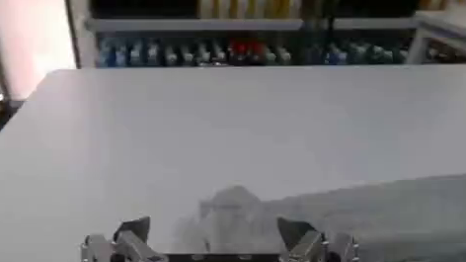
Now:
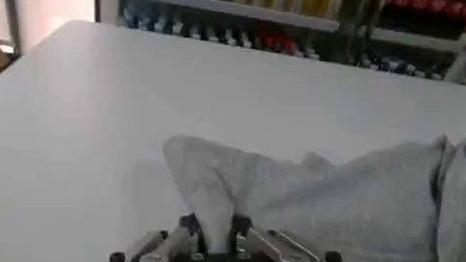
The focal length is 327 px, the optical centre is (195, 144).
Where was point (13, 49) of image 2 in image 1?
[2, 96]
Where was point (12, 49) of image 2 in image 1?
[1, 96]
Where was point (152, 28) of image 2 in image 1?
[129, 56]
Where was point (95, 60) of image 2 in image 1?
[80, 106]
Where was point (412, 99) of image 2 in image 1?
[357, 89]
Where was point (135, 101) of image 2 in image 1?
[119, 136]
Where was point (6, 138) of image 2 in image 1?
[19, 188]
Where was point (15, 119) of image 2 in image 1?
[22, 170]
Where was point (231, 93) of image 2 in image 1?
[200, 113]
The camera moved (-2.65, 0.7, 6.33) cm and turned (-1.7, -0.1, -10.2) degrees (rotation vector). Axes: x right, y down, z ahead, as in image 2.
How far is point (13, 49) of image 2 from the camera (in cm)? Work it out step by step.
In image 1: (2, 96)
Lens distortion: small
With the camera's turn undone = (2, 96) rotated by (1.7, 0.1, 10.2) degrees = (14, 53)
Disparity in y = 53 - 49 = 4 px, too small to triangulate
Depth by eye: about 192.2 cm
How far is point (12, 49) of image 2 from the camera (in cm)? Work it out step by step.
In image 1: (1, 96)
Lens distortion: small
With the camera's turn undone = (1, 96) rotated by (1.7, 0.1, 10.2) degrees = (13, 52)
Disparity in y = 52 - 49 = 3 px, too small to triangulate
Depth by eye: about 192.1 cm
